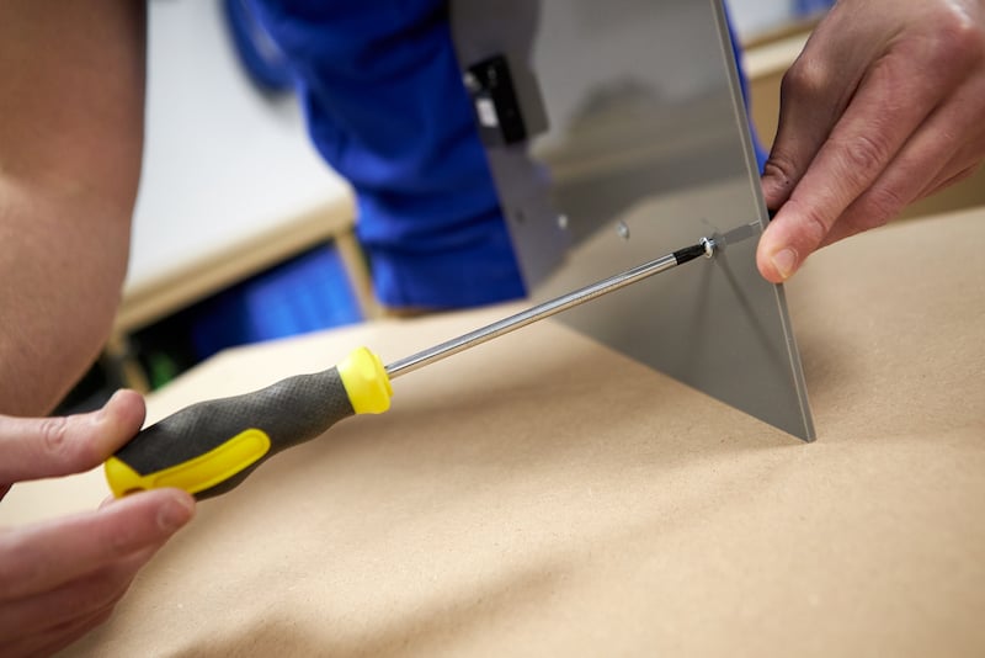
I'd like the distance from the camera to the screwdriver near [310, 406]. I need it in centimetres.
~32.2 centimetres.
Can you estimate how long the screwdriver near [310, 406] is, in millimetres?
~215 millimetres.
